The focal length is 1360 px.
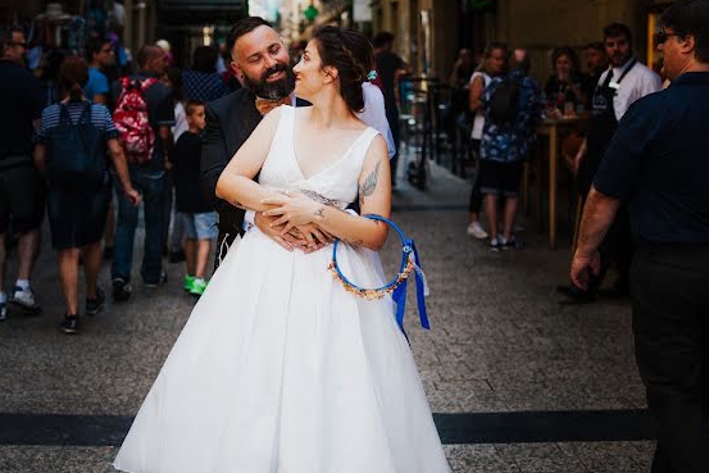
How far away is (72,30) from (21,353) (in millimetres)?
10919

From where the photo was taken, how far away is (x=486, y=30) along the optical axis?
20925 mm

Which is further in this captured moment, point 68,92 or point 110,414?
point 68,92

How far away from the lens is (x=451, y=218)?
1488cm

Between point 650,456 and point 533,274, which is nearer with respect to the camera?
point 650,456

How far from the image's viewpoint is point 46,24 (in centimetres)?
1658

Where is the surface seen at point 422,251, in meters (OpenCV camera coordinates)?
(0.61, 0.14, 12.27)

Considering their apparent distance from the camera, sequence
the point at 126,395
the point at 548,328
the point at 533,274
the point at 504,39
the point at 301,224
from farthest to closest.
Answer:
1. the point at 504,39
2. the point at 533,274
3. the point at 548,328
4. the point at 126,395
5. the point at 301,224

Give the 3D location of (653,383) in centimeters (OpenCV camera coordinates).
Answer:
(97, 48, 448)

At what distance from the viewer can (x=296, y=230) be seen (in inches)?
168

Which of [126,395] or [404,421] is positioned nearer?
[404,421]

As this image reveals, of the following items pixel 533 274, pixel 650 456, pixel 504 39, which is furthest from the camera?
pixel 504 39

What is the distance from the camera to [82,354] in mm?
7864

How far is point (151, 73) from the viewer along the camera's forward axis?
35.5 feet

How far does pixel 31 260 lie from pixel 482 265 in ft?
13.0

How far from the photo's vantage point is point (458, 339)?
27.4 ft

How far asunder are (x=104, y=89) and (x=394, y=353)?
8.66 m

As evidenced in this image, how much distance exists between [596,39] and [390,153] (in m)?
10.2

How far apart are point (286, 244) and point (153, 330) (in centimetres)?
453

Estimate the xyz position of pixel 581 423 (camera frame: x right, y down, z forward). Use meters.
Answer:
(1.05, 0.86, 6.34)

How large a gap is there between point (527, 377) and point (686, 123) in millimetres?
3163

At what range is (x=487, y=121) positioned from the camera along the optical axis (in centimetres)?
1239

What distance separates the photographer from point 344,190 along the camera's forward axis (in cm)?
431
